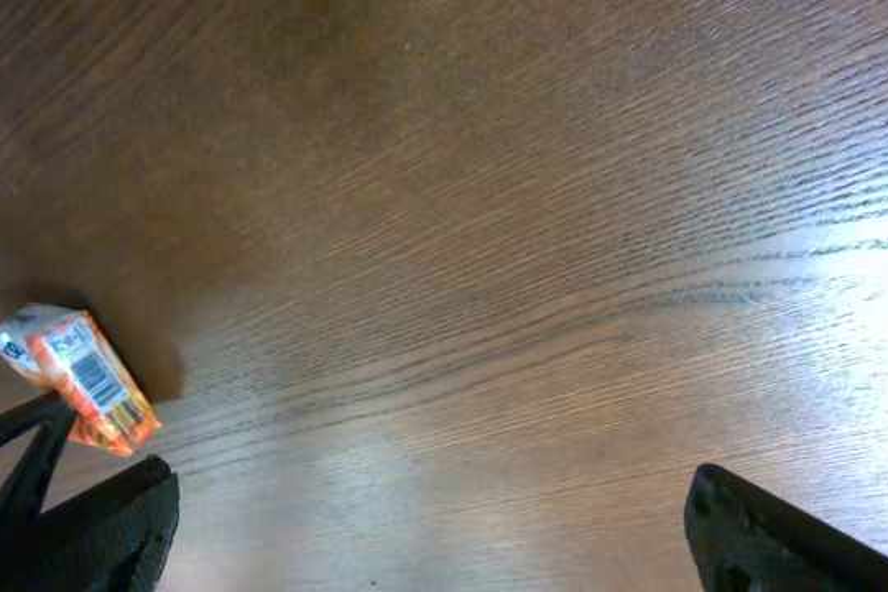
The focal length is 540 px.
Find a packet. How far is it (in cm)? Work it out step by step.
Position in the image: (51, 344)
Edge pixels: (21, 309), (139, 444)
Apparent size = √((139 − 21)² + (444 − 309)²) = 179 px
Real size ≈ 8.7 cm
Depth = focal length × real size / apparent size = 540 × 8.7 / 179 = 26.2 cm
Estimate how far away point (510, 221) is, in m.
0.190
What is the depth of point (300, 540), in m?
0.323
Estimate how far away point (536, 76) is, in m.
0.164
